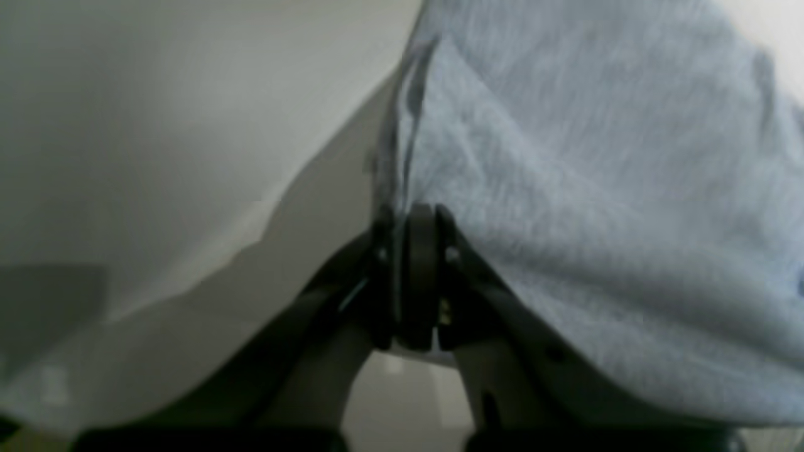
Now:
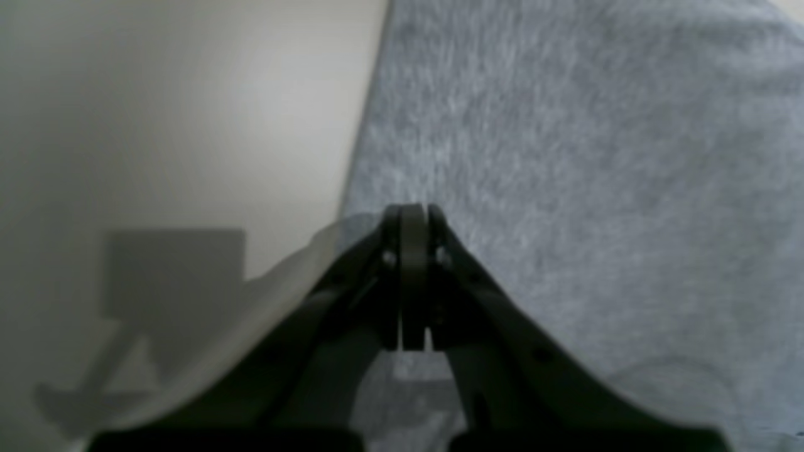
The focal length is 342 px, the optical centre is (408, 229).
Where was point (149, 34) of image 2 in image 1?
out of view
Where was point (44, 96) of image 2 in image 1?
out of view
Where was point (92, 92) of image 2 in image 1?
out of view
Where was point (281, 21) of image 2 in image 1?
out of view
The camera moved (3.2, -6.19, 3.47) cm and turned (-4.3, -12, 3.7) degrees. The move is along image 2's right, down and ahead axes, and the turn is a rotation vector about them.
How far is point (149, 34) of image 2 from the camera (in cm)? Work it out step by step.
Match in image 1: out of view, so can't triangulate
Estimated depth ≈ 12.4 cm
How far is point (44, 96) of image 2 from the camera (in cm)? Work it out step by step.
Match in image 1: out of view, so can't triangulate
Estimated depth ≈ 12.3 cm
